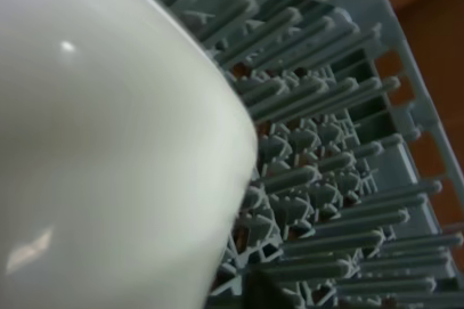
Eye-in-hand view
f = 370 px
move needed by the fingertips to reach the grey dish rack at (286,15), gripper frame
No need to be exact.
Right 82 mm, up 45 mm, forward 284 mm
